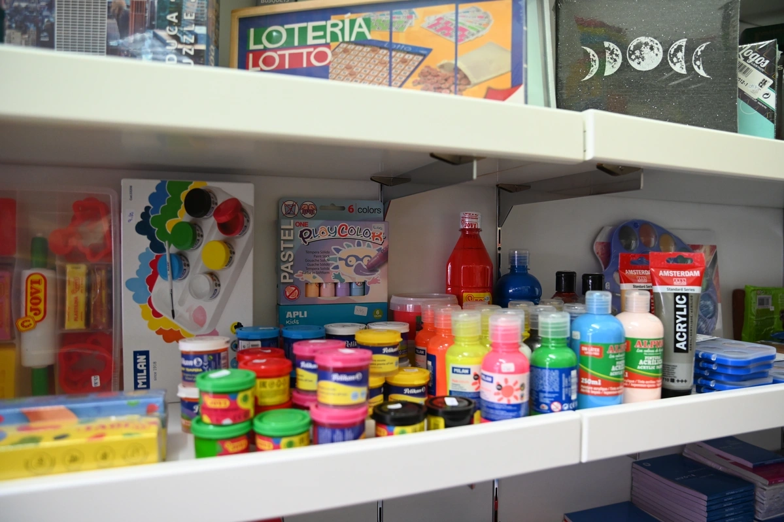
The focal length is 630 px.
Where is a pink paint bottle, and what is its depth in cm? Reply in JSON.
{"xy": [504, 371], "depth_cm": 79.0}
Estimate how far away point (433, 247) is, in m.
1.177
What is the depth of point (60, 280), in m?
0.885
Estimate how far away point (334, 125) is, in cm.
68.8
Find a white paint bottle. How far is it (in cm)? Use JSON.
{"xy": [641, 348], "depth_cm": 87.5}
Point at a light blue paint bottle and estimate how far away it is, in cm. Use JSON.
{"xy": [598, 352], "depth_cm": 83.4}
